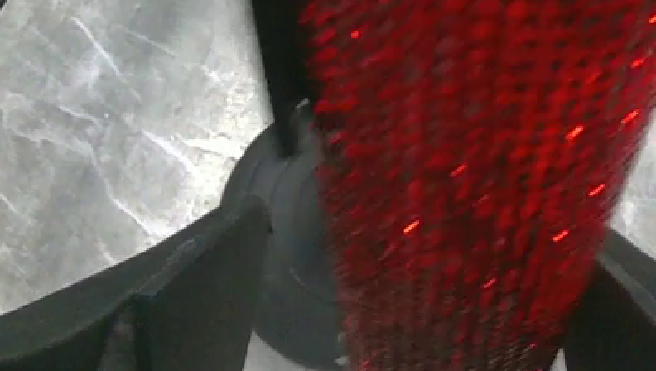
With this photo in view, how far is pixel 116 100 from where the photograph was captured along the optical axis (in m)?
0.313

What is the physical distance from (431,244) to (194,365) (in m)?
0.048

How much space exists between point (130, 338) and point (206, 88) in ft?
0.761

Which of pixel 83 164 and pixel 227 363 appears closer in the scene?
pixel 227 363

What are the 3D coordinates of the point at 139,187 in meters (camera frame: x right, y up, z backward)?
(-0.073, 0.000, -0.300)

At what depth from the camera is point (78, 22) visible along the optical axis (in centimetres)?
32.6

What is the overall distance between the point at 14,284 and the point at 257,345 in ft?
0.308

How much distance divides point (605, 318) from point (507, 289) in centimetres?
2.1

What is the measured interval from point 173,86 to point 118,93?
0.022 m

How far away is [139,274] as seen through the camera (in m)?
0.106

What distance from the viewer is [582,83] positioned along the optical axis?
6.4 centimetres

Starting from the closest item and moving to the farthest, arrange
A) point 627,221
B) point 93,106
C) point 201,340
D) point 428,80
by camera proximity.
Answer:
point 428,80
point 201,340
point 627,221
point 93,106

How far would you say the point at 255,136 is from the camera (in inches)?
12.00

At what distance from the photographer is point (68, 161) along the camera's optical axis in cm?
30.5

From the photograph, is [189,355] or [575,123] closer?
[575,123]

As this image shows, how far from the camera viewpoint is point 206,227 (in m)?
0.128

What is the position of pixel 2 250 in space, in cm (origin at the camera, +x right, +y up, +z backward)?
(-12.1, -2.4, -29.4)

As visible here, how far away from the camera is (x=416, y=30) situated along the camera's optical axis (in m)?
0.062

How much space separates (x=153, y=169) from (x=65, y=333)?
8.79 inches

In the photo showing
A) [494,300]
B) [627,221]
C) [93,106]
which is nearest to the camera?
[494,300]

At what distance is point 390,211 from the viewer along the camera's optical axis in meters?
0.083

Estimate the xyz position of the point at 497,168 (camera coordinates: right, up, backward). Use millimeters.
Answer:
(18, 2, -73)

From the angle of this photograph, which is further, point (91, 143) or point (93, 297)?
point (91, 143)
